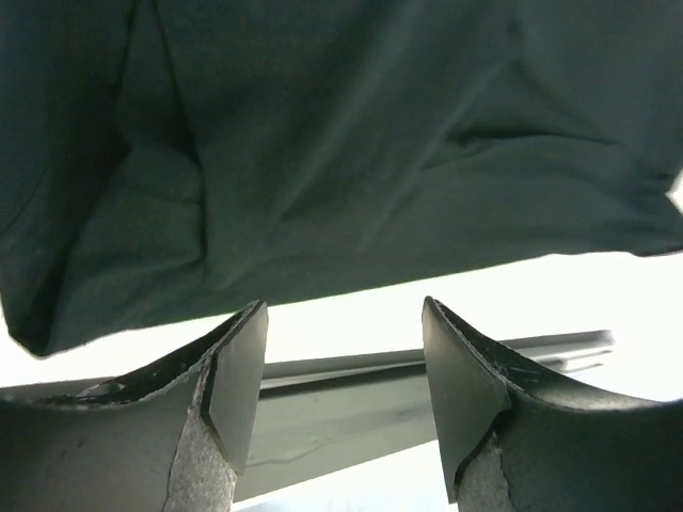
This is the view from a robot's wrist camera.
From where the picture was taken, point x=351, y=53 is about 211 millimetres away.
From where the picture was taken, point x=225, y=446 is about 98 millimetres away.
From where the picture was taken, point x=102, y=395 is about 69 millimetres away.
